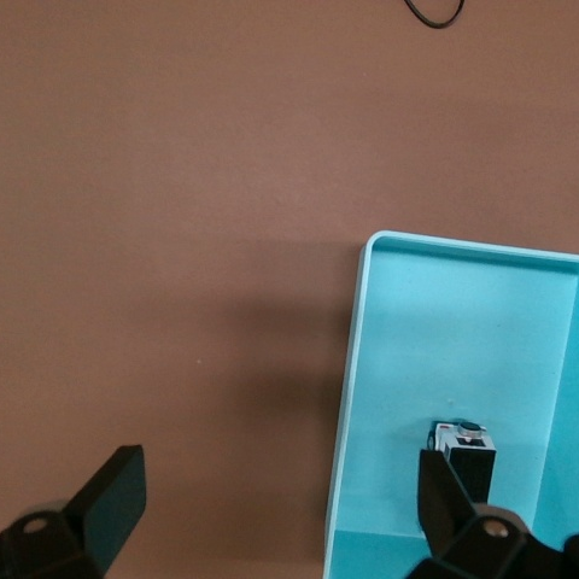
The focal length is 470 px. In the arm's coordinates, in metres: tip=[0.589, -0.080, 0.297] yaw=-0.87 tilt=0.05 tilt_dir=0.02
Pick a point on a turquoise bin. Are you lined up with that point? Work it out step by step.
Turquoise bin: at (524, 343)
Spot straight below the gripper: (293, 328)
Offset right in the picture ≈ 0.232 m
Offset up in the picture ≈ -0.019 m
Picture right, in the arm's axes = (cos(yaw), sin(yaw)) = (cos(-0.87), sin(-0.87)) = (0.645, -0.764)
Picture up, in the arm's axes = (-sin(yaw), cos(yaw)) = (0.764, 0.645)
Move = offset right × picture right + offset up × picture up = 0.232 × (0.645, -0.764) + (-0.019) × (0.764, 0.645) = (0.135, -0.190) m
New position = tip + move = (0.589, -0.080) + (0.135, -0.190) = (0.724, -0.270) m
Distance to move = √(0.135² + (-0.190)²) = 0.233 m
Lined up (within 0.02 m)? 0.233 ≥ 0.02, so no
